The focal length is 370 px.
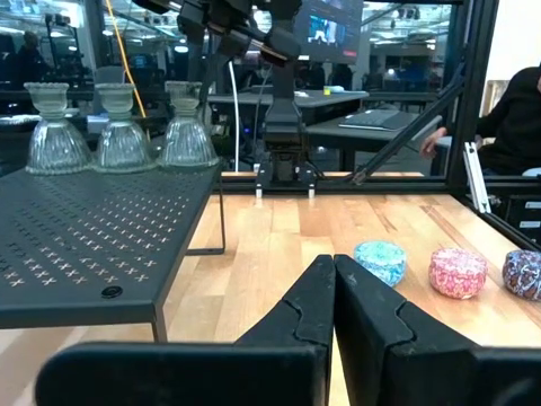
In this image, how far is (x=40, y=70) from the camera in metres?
3.307

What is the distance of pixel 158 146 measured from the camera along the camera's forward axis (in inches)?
17.49

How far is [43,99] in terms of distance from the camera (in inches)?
15.63

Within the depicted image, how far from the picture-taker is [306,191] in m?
0.757

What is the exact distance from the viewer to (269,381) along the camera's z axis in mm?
35

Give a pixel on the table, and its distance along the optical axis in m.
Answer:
(428,231), 0.577 m

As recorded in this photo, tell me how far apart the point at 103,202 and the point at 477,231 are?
1.795 ft

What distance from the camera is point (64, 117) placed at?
421 mm

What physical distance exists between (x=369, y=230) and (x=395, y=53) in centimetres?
309.9

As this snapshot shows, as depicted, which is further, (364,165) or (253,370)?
(364,165)

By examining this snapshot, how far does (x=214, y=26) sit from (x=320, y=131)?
79.9 cm

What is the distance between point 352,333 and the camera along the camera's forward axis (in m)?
0.078

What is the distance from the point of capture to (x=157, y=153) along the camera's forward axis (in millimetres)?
434

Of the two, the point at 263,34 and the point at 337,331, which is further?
the point at 263,34

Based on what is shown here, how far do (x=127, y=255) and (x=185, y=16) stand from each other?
27.7 centimetres

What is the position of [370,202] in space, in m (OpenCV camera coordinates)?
(0.200, -0.001, 0.716)

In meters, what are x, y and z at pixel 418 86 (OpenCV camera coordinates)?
(1.362, -1.070, 3.258)

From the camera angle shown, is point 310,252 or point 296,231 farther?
point 296,231
